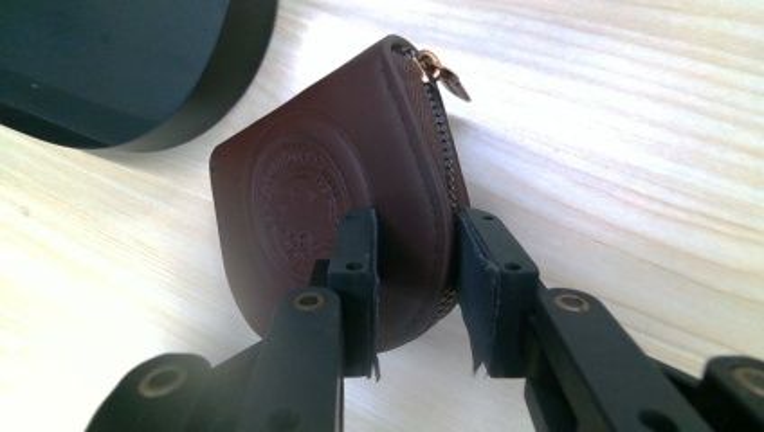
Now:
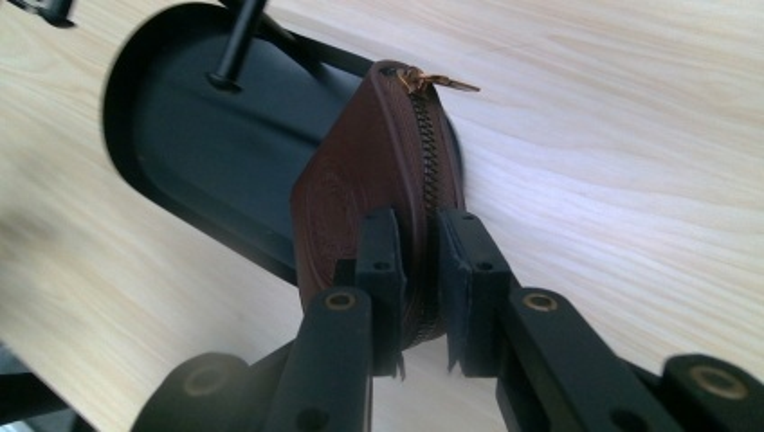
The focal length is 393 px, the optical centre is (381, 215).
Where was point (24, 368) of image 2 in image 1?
out of view
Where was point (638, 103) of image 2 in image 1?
out of view
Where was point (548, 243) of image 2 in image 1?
[405, 27]
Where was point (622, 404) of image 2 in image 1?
on the gripper
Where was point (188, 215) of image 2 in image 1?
out of view
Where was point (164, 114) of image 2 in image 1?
out of view
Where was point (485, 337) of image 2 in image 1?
on the gripper
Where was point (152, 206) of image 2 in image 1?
out of view
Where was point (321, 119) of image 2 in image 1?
out of view
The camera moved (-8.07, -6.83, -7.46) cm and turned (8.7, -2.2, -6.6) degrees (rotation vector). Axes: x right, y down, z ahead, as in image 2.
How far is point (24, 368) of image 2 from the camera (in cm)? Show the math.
Match in image 1: out of view, so can't triangulate
Depth by eye: about 36.7 cm
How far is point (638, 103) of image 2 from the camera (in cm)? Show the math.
Match in image 1: out of view, so can't triangulate
Depth by eye: about 23.6 cm
